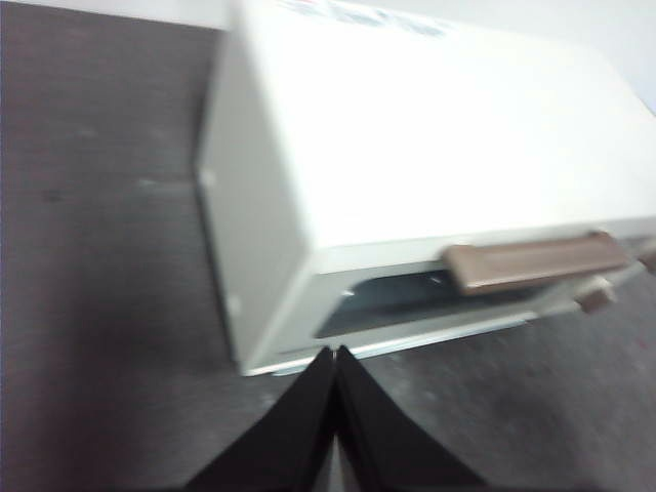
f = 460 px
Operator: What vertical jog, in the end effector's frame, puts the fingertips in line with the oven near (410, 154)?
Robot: 0.028 m up
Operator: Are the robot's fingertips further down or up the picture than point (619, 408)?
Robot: up
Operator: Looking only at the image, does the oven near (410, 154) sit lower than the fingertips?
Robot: no
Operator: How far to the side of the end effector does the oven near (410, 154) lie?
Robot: 0.041 m right
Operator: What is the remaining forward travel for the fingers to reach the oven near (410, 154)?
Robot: 0.160 m
